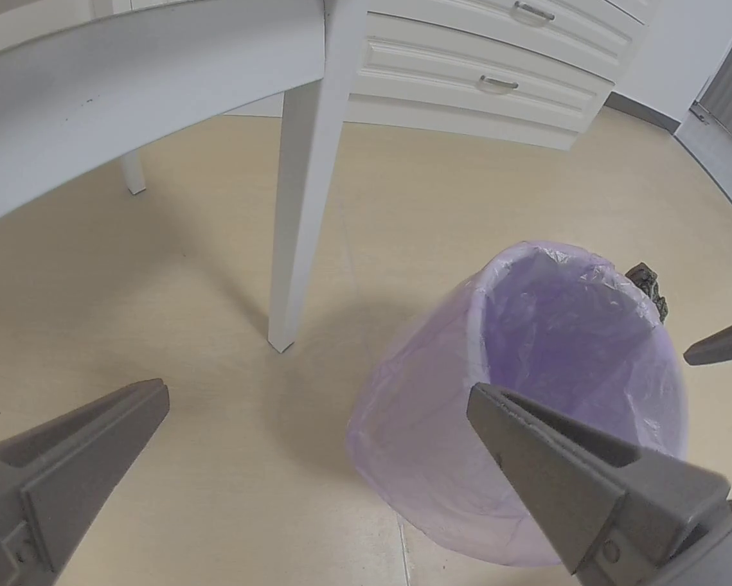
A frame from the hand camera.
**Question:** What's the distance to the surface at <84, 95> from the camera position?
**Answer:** 5.5 cm.

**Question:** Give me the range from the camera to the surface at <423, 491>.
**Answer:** 20.5 cm.

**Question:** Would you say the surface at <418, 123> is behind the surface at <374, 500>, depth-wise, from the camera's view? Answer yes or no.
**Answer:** Yes.

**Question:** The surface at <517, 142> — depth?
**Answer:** 86.9 cm.

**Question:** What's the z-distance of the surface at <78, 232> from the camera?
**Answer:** 39.9 cm.

